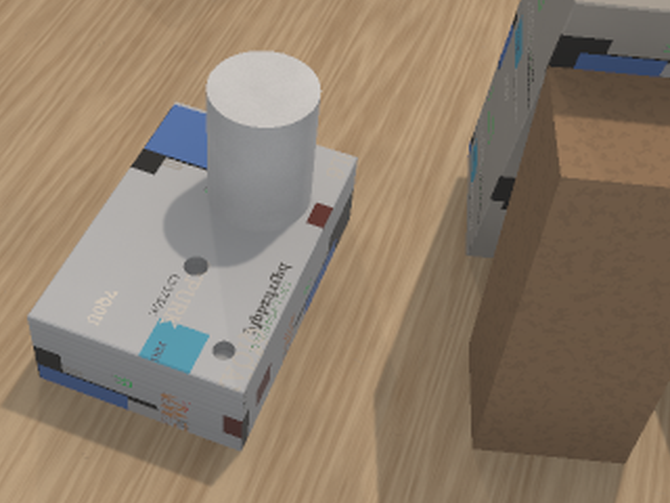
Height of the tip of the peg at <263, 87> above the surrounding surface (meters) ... 0.046
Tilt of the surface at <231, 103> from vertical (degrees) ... 89
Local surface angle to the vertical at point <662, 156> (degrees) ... 90
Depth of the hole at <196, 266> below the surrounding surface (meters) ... 0.007
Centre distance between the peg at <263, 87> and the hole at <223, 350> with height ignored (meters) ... 0.063
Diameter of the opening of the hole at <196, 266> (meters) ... 0.008
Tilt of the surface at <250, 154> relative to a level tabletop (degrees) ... 90
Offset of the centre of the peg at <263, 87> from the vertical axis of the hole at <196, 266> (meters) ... 0.037
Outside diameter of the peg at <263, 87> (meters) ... 0.034
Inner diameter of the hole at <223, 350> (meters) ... 0.007
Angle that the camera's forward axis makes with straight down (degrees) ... 40
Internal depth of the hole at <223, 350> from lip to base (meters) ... 0.005
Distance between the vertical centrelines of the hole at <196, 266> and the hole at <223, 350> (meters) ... 0.032
